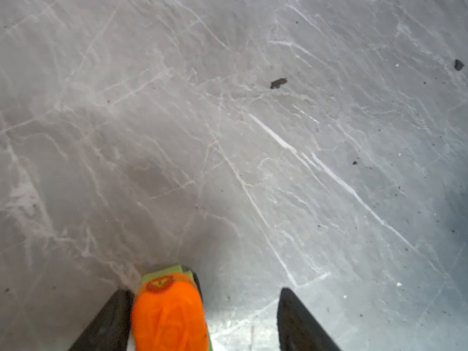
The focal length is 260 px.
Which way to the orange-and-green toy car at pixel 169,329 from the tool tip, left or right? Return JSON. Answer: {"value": "left"}
